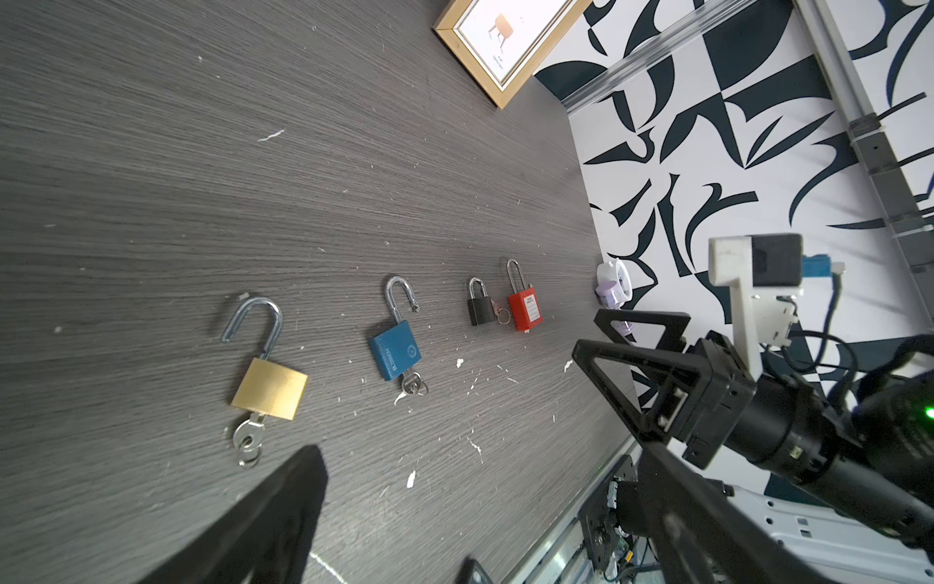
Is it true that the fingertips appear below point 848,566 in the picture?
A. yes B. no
B
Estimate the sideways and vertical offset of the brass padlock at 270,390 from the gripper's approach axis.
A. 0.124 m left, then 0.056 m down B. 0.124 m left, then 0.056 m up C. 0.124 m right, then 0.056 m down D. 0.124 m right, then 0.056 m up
A
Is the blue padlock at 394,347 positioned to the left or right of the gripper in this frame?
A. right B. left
B
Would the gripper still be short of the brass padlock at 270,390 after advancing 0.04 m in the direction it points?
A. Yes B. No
A
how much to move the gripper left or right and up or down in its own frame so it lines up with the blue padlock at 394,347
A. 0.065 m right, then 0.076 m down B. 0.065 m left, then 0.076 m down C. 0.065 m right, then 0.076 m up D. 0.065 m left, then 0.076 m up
B
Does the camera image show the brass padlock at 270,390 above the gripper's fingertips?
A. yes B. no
A
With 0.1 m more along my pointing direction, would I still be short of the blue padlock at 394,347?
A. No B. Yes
B
